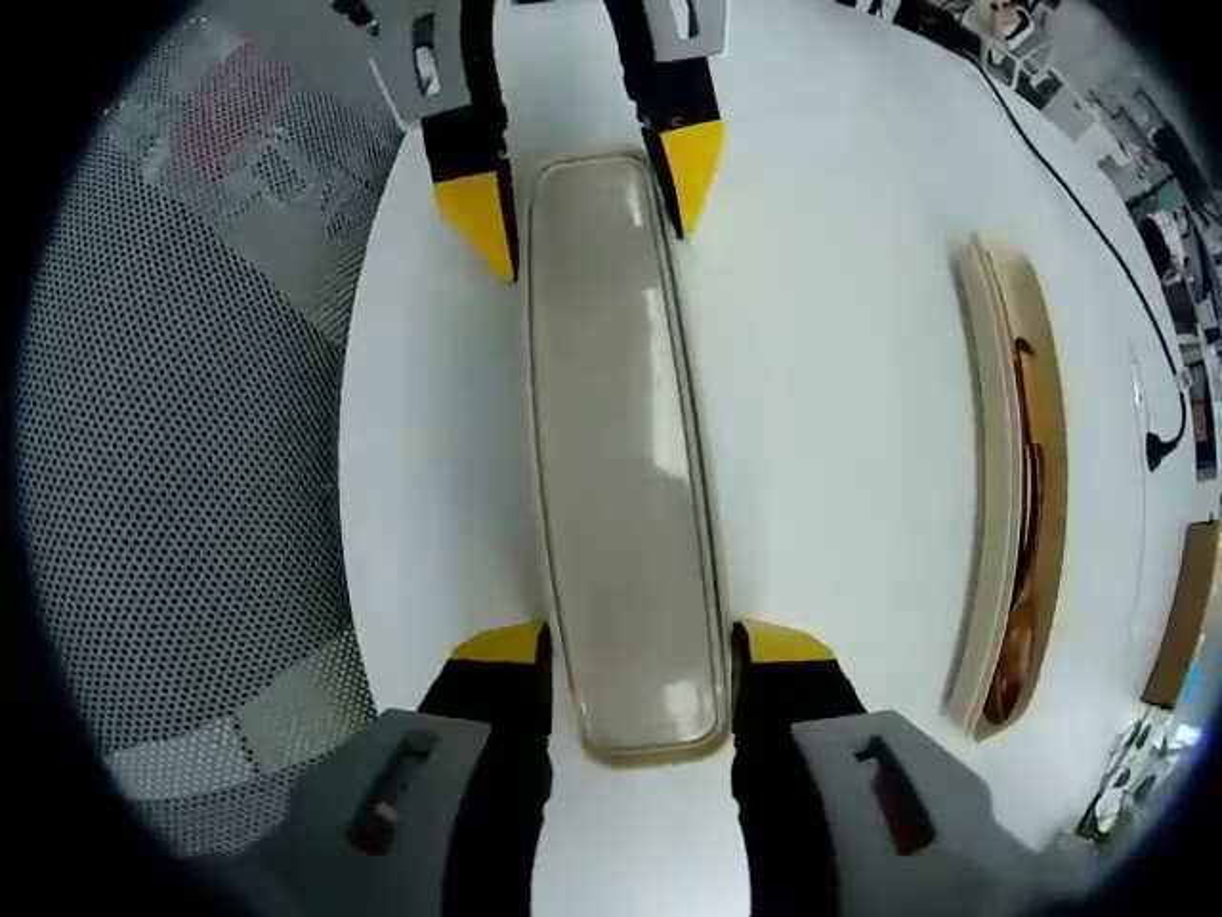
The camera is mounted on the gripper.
1. Looking at the long cream plastic lid at (638, 629), how wide is it (millimetres)? Reply in plain English.
51 millimetres, roughly.
2. How far away from the viewer does the long cream plastic lid at (638, 629) sit (millimetres)? Reply in plain English.
It's about 121 millimetres away.
